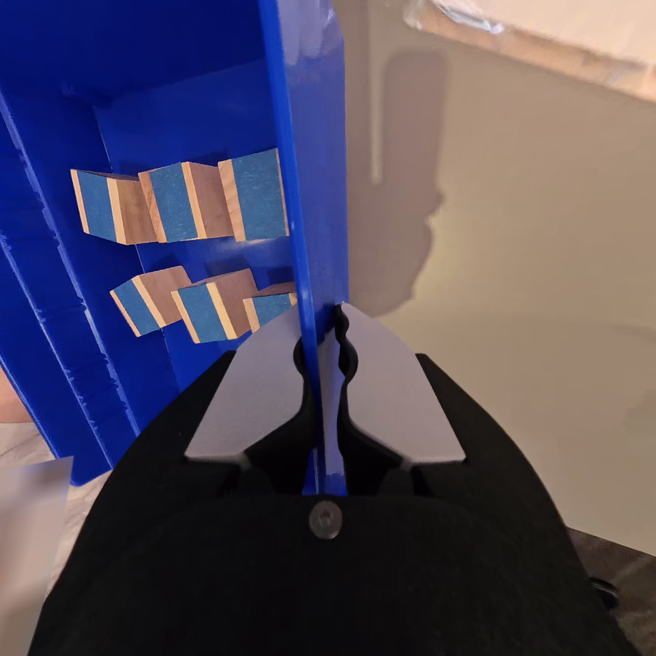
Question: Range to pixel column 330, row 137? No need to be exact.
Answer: Approx. 11 cm.

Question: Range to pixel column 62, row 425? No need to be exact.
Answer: Approx. 20 cm.

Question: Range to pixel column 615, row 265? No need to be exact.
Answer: Approx. 25 cm.

